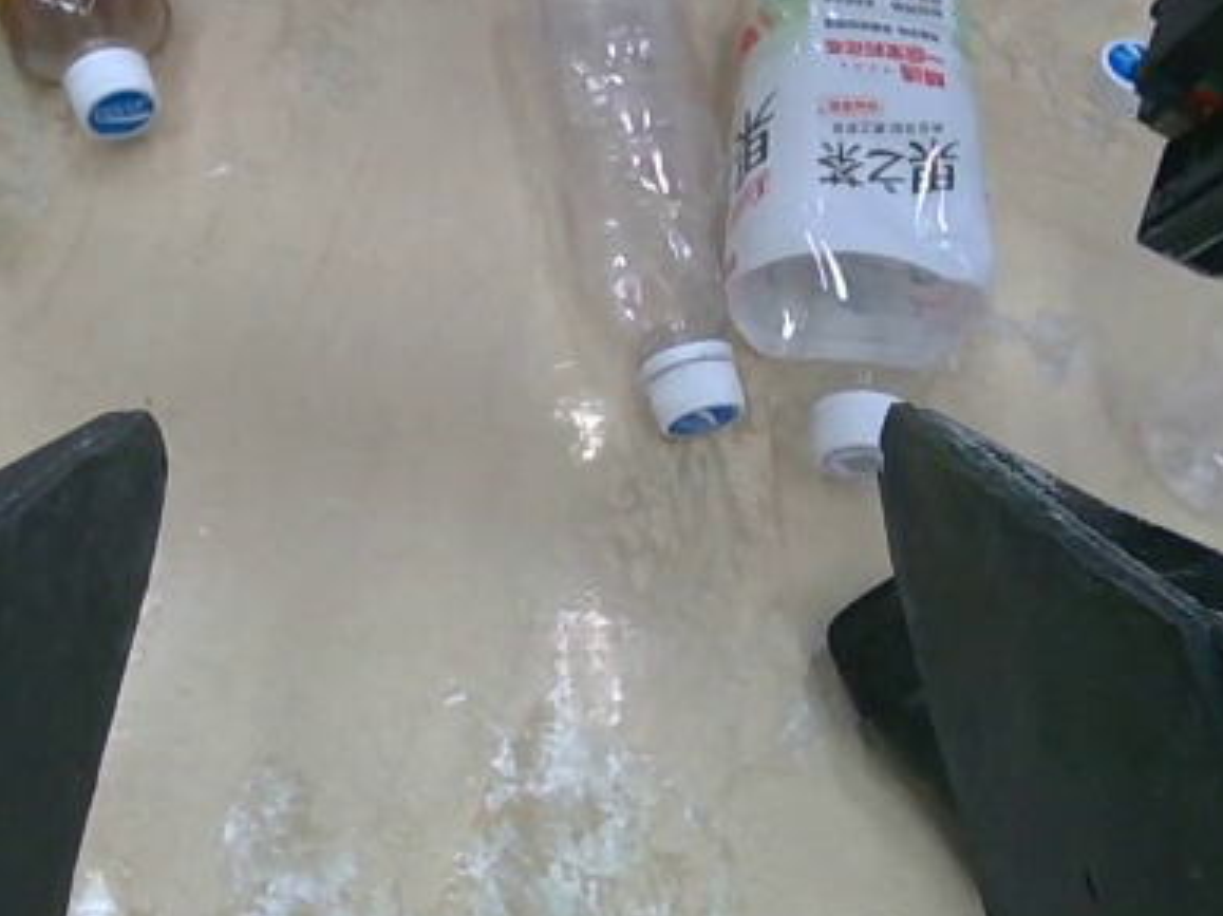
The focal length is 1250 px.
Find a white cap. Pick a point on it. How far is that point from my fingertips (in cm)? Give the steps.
Where the fingertips would meet: at (517, 438), depth ≈ 14.9 cm
White cap: at (689, 381), depth ≈ 40.2 cm
Forward = object depth - fingertip depth = 40.2 - 14.9 = 25.3 cm
Right of the fingertips ≈ 5.3 cm
Down from the fingertips ≈ 1.2 cm
Straight-line distance = sqrt(forward^2 + right^2 + down^2) = sqrt(25.3^2 + 5.3^2 + 1.2^2) = 25.9 cm
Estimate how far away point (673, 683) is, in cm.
38.2
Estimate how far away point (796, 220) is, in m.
0.391
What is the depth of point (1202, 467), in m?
0.435
